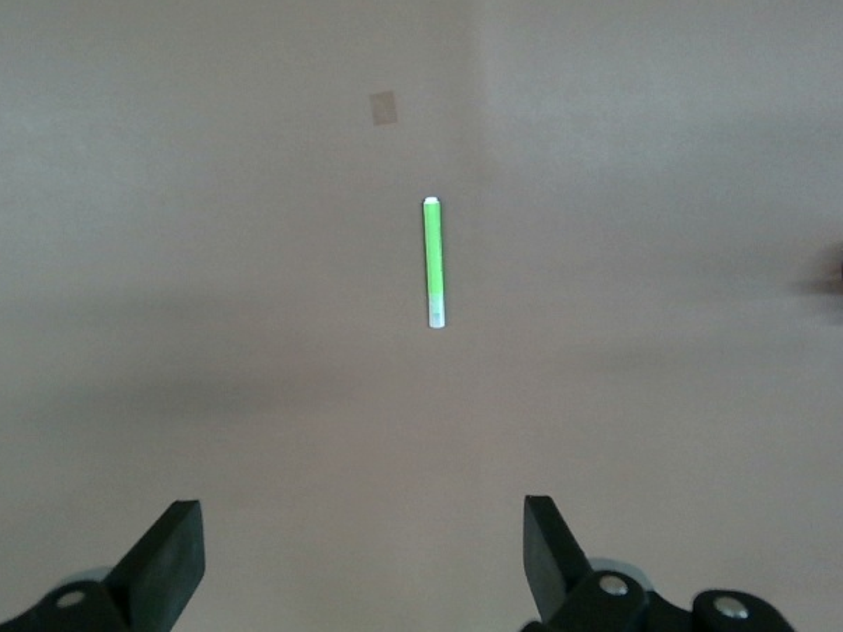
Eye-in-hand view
For the tool tip to get to the green pen located at [431, 204], move it 4.1 cm right, 12.6 cm up and 38.6 cm forward.
